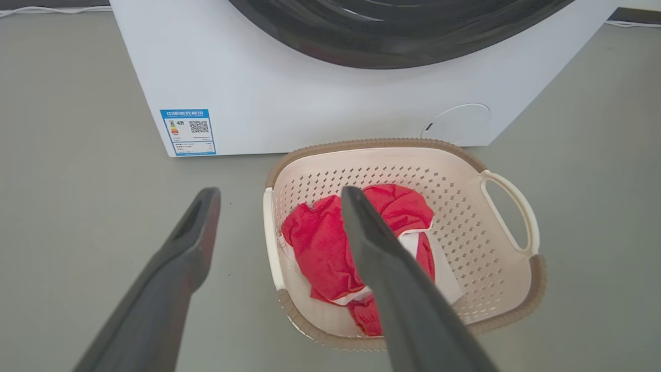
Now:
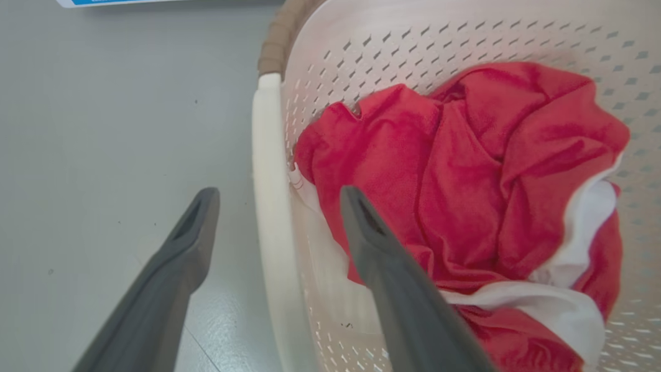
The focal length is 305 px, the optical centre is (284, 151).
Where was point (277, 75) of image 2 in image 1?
[271, 188]
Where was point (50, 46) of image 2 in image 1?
[157, 175]
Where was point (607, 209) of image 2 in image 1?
[415, 243]
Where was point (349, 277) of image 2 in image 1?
[311, 296]
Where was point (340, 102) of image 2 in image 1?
[304, 203]
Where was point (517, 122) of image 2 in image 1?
[383, 210]
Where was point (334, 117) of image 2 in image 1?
[302, 210]
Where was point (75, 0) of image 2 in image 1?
[177, 154]
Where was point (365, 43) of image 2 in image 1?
[309, 176]
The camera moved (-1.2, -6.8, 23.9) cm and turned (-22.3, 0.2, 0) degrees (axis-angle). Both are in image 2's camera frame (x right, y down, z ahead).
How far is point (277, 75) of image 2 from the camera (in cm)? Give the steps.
Match in image 1: (271, 188)
Lens distortion: small
Corrected for the turn = (271, 188) rotated by (22.3, -0.2, 0) degrees = (270, 67)
Disparity in y = 67 - 75 = -8 px, too small to triangulate
Depth: about 11.1 cm
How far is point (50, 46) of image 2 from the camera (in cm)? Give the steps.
Match in image 1: (157, 175)
Lens distortion: small
Corrected for the turn = (157, 175) rotated by (22.3, -0.2, 0) degrees = (150, 53)
Disparity in x = 150 - 50 = 100 px
Pixels from centre = 150 - 284 = -134 px
Depth = (focal length * move right - pixels from centre * move ahead) / disparity = (305 * (-1.2) - (-134) * 23.9) / 100 = (-366 - (-3202.6)) / 100 = 2836.6 / 100 = 28.4 cm
